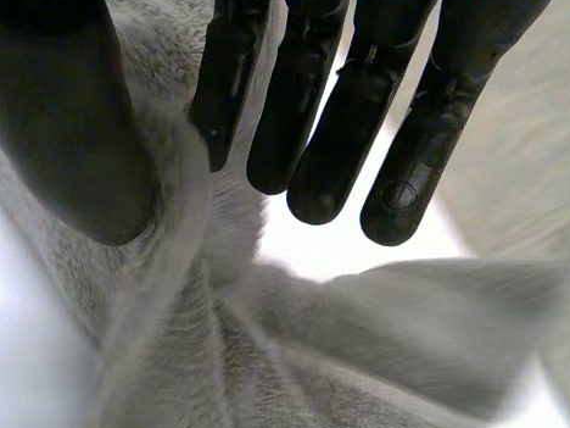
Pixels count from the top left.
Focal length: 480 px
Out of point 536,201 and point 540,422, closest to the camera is point 540,422.
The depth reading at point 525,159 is 65cm.
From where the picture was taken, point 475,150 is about 70cm away.
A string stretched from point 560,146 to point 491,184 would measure 9cm.
